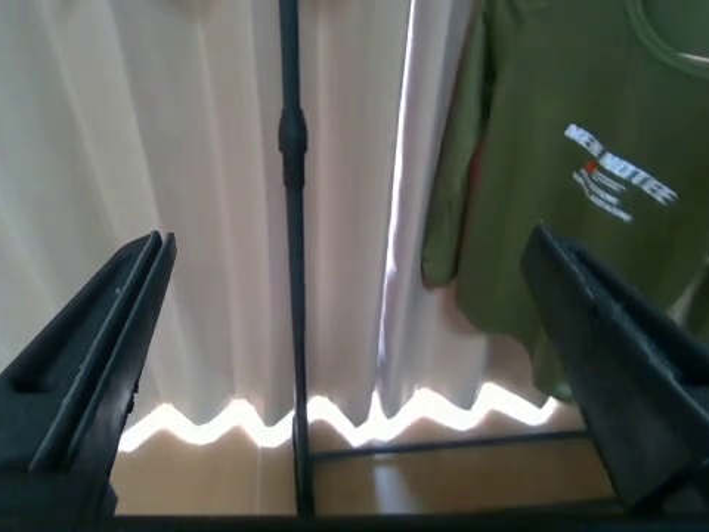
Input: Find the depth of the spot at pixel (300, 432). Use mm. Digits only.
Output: 900
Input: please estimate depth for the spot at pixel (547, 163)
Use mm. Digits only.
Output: 683
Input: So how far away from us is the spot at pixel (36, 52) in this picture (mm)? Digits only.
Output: 627
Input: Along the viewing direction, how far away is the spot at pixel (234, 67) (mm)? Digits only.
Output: 651
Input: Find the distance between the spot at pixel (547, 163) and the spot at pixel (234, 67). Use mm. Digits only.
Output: 446
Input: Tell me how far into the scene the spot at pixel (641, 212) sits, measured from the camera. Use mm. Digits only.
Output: 616
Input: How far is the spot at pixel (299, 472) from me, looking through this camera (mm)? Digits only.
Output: 1014
